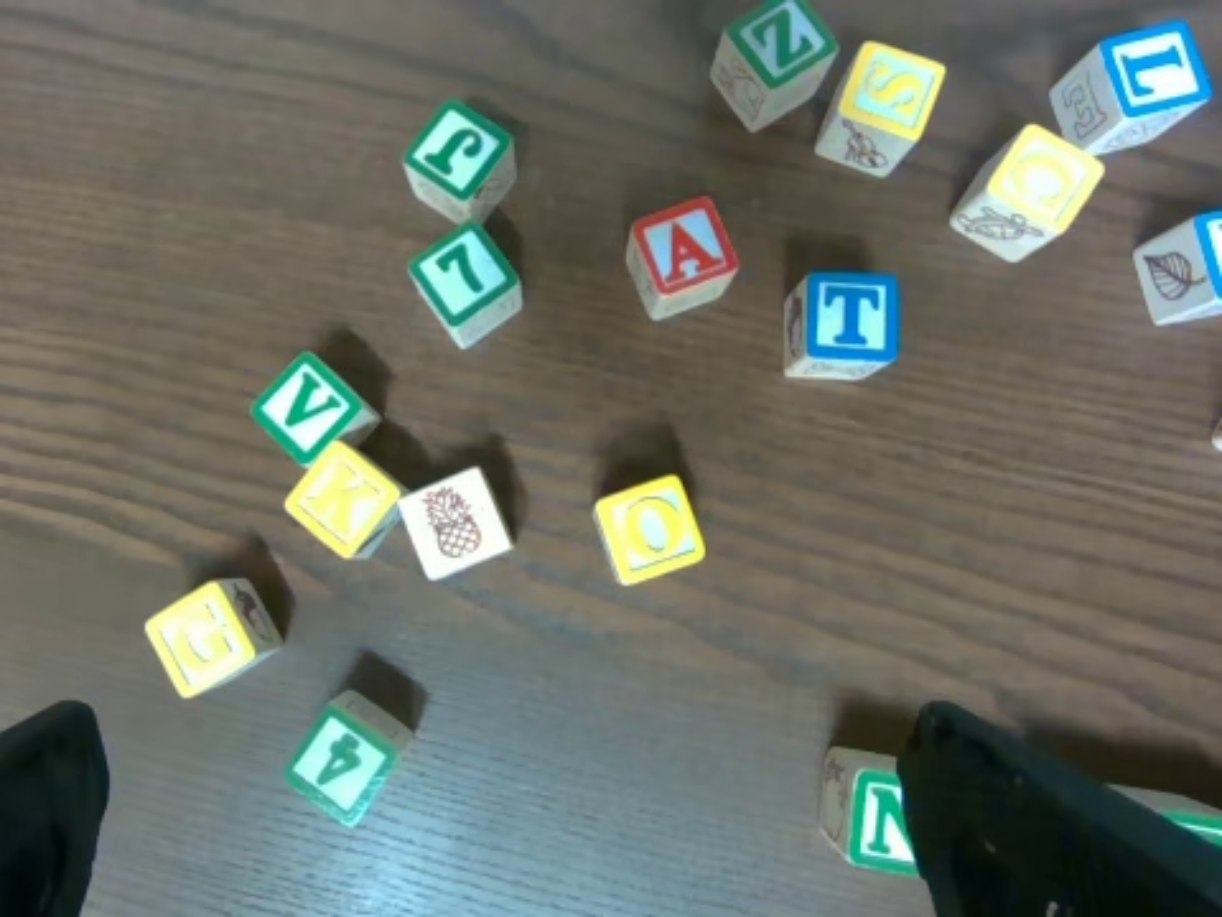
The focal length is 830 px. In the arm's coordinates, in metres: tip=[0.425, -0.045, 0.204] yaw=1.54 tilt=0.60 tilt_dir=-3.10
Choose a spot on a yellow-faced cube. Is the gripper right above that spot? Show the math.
Yellow-faced cube: pixel (645, 518)
Going straight down, the gripper lands at: (520, 635)
Gap right in the picture ≈ 0.042 m
Gap up in the picture ≈ 0.040 m
Picture right, in the arm's axes = (cos(yaw), sin(yaw)) = (cos(1.54), sin(1.54)) = (0.031, 1.000)
Picture up, in the arm's axes = (-sin(yaw), cos(yaw)) = (-1.000, 0.031)
Move = gap right * picture right + gap up * picture up = 0.042 * (0.031, 1.000) + 0.040 * (-1.000, 0.031) = (-0.039, 0.043) m
Goal = tip + move = (0.425, -0.045) + (-0.039, 0.043) = (0.386, -0.002) m
Length of the move = sqrt((-0.039)^2 + 0.043^2) = 0.058 m
Lined up (within 0.02 m)? 0.058 >= 0.02, so no
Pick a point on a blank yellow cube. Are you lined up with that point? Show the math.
Blank yellow cube: pixel (215, 635)
Going straight down, the gripper lands at: (520, 635)
Gap right in the picture ≈ -0.103 m
Gap up in the picture ≈ 0.000 m
Picture right, in the arm's axes = (cos(yaw), sin(yaw)) = (cos(1.54), sin(1.54)) = (0.031, 1.000)
Picture up, in the arm's axes = (-sin(yaw), cos(yaw)) = (-1.000, 0.031)
Move = gap right * picture right + gap up * picture up = -0.103 * (0.031, 1.000) + 0.000 * (-1.000, 0.031) = (-0.003, -0.103) m
Goal = tip + move = (0.425, -0.045) + (-0.003, -0.103) = (0.422, -0.148) m
Length of the move = sqrt((-0.003)^2 + (-0.103)^2) = 0.103 m
Lined up (within 0.02 m)? 0.103 >= 0.02, so no
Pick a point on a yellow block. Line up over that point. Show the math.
Yellow block: pixel (892, 77)
Going straight down, the gripper lands at: (520, 635)
Gap right in the picture ≈ 0.130 m
Gap up in the picture ≈ 0.194 m
Picture right, in the arm's axes = (cos(yaw), sin(yaw)) = (cos(1.54), sin(1.54)) = (0.031, 1.000)
Picture up, in the arm's axes = (-sin(yaw), cos(yaw)) = (-1.000, 0.031)
Move = gap right * picture right + gap up * picture up = 0.130 * (0.031, 1.000) + 0.194 * (-1.000, 0.031) = (-0.190, 0.136) m
Goal = tip + move = (0.425, -0.045) + (-0.190, 0.136) = (0.235, 0.091) m
Length of the move = sqrt((-0.190)^2 + 0.136^2) = 0.234 m
Lined up before the move (within 0.02 m)? 0.234 >= 0.02, so no
